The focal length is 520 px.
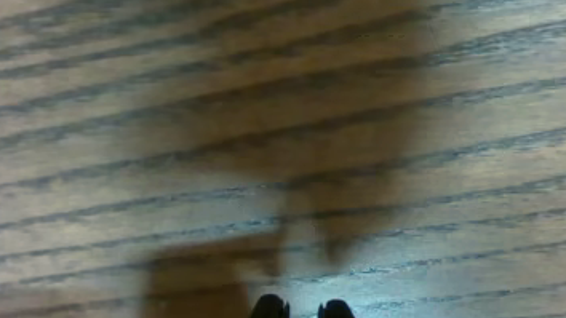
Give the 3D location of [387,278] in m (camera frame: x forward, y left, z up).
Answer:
(0.107, -0.022, -0.025)

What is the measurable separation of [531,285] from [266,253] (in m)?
0.055

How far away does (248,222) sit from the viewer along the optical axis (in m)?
0.105

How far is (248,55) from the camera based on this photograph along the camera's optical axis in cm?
9.3

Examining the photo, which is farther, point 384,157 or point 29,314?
point 29,314

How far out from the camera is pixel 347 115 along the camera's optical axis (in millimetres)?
95

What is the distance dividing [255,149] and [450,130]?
0.121ft

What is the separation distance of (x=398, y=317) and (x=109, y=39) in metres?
0.080

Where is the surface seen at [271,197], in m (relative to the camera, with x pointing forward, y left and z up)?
(0.103, 0.002, -0.007)

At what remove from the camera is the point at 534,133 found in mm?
93

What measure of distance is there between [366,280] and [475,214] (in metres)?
0.026

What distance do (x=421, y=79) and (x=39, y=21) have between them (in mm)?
70

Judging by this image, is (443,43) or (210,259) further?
(210,259)

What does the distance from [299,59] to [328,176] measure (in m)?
0.023

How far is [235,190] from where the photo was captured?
0.339ft

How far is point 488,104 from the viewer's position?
92mm

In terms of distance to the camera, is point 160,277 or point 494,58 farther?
point 160,277

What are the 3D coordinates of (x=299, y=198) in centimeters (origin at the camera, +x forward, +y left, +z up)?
(10.2, -0.3, -0.8)

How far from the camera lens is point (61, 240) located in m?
0.111

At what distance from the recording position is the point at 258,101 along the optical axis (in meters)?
0.096

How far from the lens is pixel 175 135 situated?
10.0 cm
